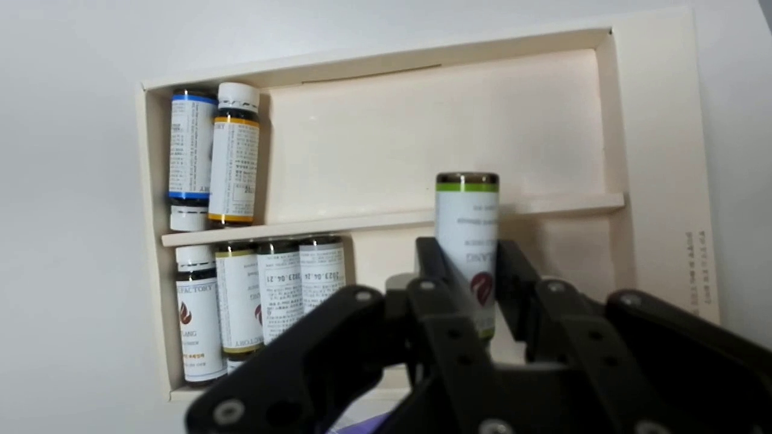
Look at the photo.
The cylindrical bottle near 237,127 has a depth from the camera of 23.8 centimetres.
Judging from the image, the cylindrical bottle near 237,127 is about 7.8 centimetres long.
